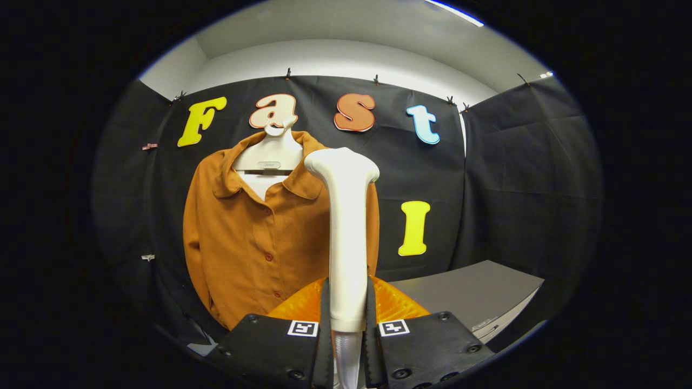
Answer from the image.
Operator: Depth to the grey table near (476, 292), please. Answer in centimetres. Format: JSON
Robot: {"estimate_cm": 31.6}
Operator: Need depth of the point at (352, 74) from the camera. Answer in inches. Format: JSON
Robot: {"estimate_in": 30.5}
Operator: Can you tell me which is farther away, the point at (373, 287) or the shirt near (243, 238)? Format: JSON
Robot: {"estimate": "shirt near (243, 238)"}
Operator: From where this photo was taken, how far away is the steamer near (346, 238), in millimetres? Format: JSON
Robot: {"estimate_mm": 124}
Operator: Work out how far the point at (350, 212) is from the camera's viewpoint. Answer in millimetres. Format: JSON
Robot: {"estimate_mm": 132}
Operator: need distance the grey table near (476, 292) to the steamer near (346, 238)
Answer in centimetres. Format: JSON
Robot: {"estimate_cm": 45.5}
